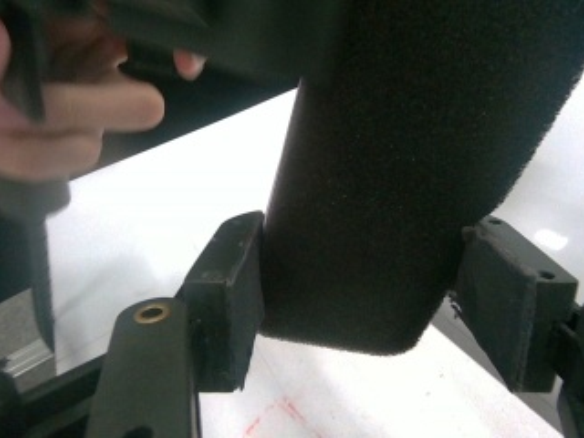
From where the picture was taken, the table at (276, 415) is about 194 millimetres away.
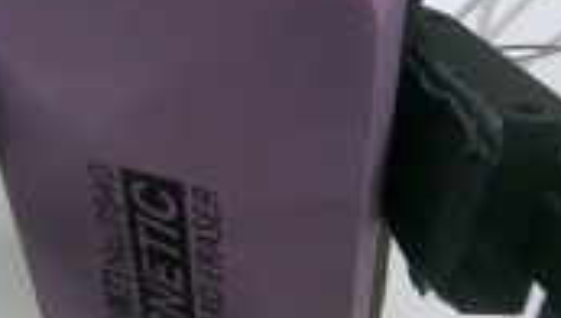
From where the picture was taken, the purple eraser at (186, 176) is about 91 millimetres away.
